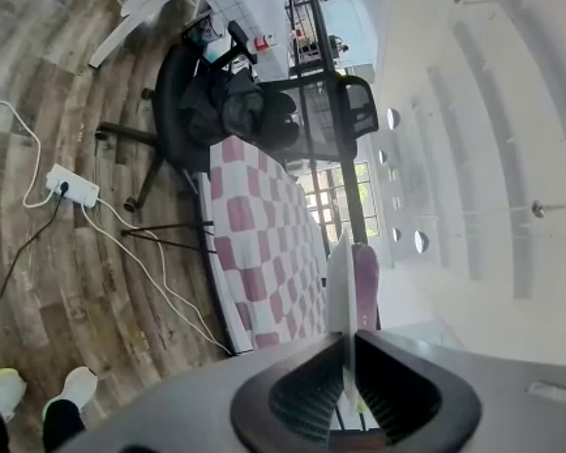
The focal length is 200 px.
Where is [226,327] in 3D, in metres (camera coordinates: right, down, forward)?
(-0.444, 0.721, 1.384)

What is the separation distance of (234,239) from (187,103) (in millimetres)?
552

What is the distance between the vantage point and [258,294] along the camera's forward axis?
0.542m

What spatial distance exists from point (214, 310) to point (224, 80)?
4.570ft

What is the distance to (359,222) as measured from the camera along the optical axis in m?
1.115

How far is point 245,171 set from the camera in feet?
1.889

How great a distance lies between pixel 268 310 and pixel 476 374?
55.3cm

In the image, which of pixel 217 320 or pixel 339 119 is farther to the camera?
pixel 217 320

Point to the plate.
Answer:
(339, 281)

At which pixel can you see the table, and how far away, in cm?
(241, 248), 54.6 cm

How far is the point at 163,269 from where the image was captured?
113.5 cm

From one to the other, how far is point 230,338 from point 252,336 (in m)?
1.020

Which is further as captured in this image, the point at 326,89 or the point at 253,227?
the point at 326,89

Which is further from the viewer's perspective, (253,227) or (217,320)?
(217,320)

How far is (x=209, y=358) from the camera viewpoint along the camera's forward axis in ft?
3.993

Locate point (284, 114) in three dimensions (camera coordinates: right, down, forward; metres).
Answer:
(-0.013, -0.604, 1.013)

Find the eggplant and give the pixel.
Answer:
[365, 283]

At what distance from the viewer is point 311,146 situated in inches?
40.05

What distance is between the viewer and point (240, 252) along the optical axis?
0.547m

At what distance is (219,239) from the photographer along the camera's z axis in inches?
22.13
